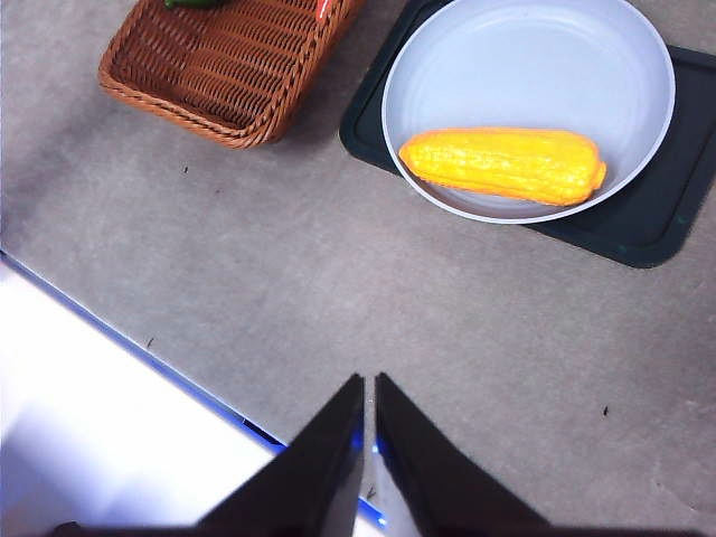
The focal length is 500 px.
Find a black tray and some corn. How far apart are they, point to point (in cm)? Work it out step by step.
Black tray: pixel (640, 226), depth ~ 34.0 cm
Corn: pixel (545, 167), depth ~ 32.0 cm
Difference in the image plane ~ 7.9 cm
Depth difference = 34.0 - 32.0 = 2.0 cm
Straight-line distance = sqrt(difference in the image plane**2 + depth difference**2) = sqrt(7.9**2 + 2.0**2) = 8.1 cm
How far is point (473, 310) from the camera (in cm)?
35.8
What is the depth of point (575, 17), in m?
0.38
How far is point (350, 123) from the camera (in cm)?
42.7
